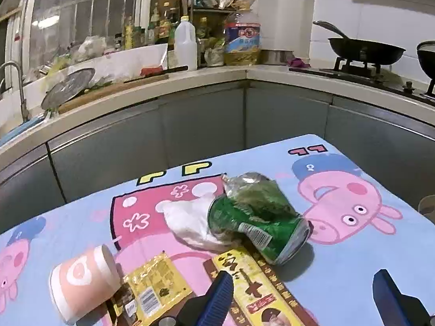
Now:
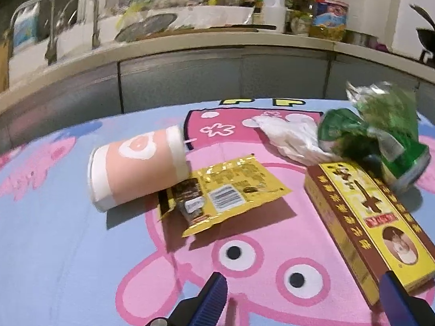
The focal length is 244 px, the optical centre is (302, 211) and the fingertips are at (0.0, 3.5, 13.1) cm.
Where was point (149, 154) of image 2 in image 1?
[88, 280]
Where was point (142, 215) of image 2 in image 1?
[100, 320]
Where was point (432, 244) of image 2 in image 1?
[306, 314]
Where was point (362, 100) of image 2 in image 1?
[235, 191]
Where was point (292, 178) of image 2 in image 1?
[196, 268]
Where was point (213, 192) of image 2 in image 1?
[141, 296]
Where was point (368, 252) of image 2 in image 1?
out of view
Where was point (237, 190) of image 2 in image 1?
[156, 293]
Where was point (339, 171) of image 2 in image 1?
[227, 261]
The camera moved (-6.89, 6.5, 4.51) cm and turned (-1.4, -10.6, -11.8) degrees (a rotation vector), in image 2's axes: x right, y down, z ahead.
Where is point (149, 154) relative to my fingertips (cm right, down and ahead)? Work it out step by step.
Match in image 1: (88, 280)
Lens distortion: too large to triangulate
Depth ≈ 15.5 cm
Right of the camera ≈ -11.6 cm
Down from the camera ≈ -4.3 cm
Offset = (right, down, depth) − fingertips = (-11.6, -4.3, 15.5) − (0.0, 3.5, 13.1) = (-11.6, -7.8, 2.4) cm
Between the fingers? no
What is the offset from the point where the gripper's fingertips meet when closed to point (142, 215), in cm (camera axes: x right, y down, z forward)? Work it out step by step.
Match in image 1: (100, 320)
Lens distortion: too large to triangulate
Depth ≈ 16.3 cm
Right of the camera ≈ -12.6 cm
Down from the camera ≈ 0.3 cm
Offset = (right, down, depth) − fingertips = (-12.6, 0.3, 16.3) − (0.0, 3.5, 13.1) = (-12.6, -3.2, 3.2) cm
Between the fingers? no
